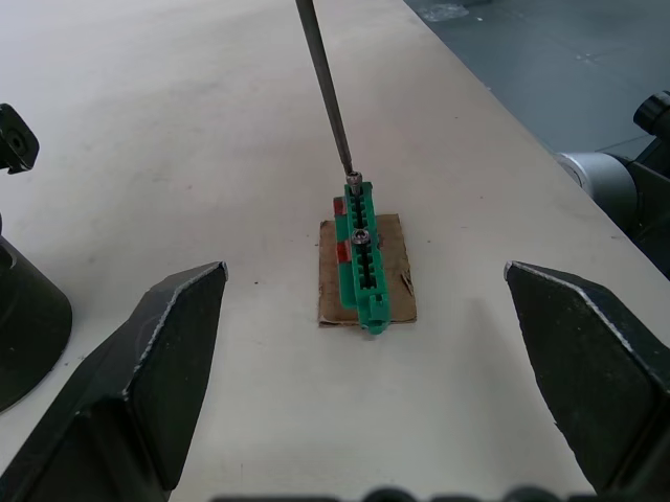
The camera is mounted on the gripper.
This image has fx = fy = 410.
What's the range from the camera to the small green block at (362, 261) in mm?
117
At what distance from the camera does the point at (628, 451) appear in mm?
62
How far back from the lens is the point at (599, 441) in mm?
68
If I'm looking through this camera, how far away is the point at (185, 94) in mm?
213
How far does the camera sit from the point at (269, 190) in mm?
157
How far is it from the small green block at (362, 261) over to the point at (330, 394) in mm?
37
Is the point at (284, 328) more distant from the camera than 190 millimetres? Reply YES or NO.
NO
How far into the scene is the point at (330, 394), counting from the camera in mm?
105
